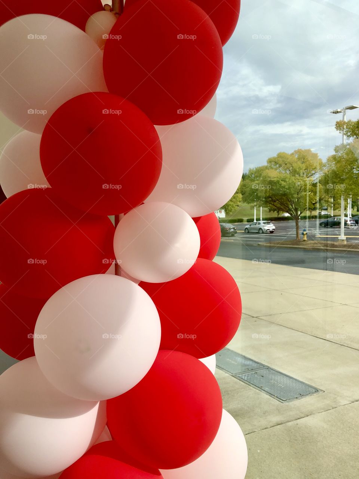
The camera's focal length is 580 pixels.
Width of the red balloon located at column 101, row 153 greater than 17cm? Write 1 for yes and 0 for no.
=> 1
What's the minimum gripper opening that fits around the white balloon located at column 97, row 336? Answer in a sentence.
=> The white balloon located at column 97, row 336 measures 28cm across.
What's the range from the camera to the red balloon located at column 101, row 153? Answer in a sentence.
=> The distance from the camera to the red balloon located at column 101, row 153 is 122cm.
